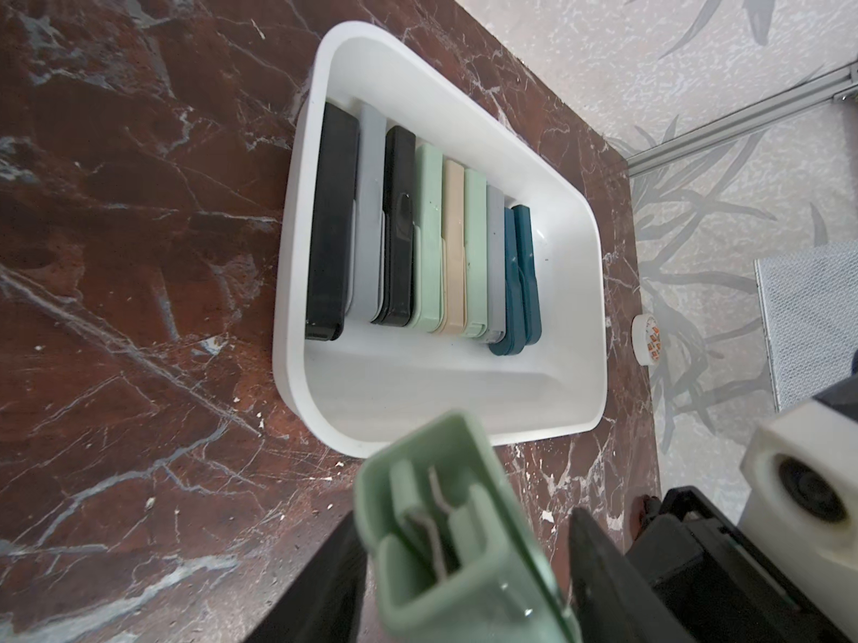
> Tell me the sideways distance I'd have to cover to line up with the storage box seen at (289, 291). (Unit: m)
0.085 m left.
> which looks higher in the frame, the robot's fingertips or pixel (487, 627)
The robot's fingertips.
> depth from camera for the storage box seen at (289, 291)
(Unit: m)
Around 0.176 m.
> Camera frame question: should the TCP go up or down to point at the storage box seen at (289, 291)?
Up.
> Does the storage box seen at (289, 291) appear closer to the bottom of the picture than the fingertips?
No.
